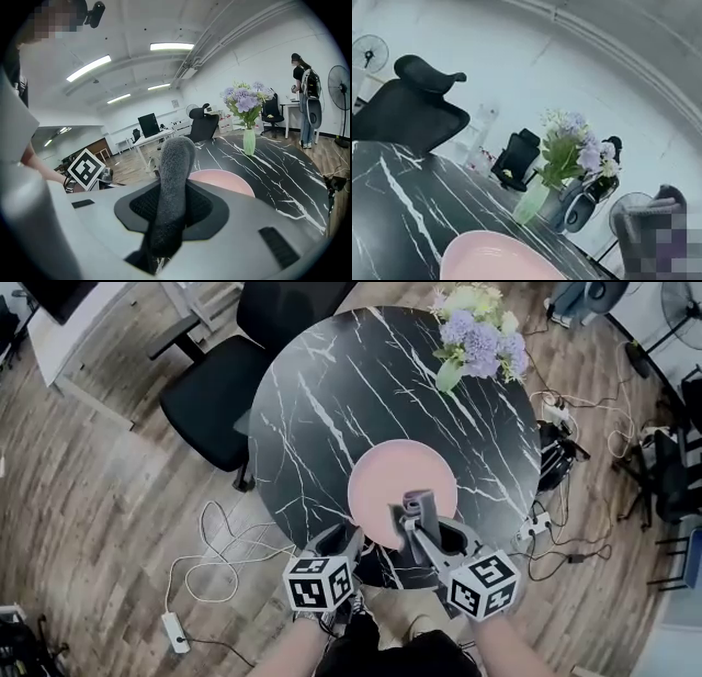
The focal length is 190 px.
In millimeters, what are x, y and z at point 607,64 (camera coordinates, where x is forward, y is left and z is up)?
(3231, -1278, 1265)

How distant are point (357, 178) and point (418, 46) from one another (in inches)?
163.88

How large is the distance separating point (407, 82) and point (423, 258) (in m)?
0.826

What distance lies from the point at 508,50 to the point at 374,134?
305.3cm

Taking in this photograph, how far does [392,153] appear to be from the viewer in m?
0.423

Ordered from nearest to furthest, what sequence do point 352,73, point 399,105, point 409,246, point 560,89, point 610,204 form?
point 409,246
point 399,105
point 352,73
point 610,204
point 560,89

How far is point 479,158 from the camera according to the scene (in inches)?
114.25

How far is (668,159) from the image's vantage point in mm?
2925

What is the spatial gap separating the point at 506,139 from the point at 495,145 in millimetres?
201

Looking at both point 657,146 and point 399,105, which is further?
point 657,146

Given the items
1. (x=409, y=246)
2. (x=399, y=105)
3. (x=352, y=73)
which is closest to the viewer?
(x=409, y=246)

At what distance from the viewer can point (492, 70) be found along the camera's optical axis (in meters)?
3.280

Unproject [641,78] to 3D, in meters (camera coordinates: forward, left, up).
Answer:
(2.864, -1.665, 0.992)

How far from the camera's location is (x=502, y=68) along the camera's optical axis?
129.09 inches

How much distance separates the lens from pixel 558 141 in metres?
0.449

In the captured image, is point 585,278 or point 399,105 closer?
point 585,278

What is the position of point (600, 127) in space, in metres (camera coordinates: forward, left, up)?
(3.059, -1.123, 0.221)

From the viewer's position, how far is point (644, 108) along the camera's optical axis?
3089 millimetres

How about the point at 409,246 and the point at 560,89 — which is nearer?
the point at 409,246

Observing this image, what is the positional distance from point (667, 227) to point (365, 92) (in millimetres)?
4511

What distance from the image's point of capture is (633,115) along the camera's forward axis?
3077mm

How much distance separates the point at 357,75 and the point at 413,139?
92.3 centimetres

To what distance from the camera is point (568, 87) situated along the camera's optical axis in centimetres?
318.0
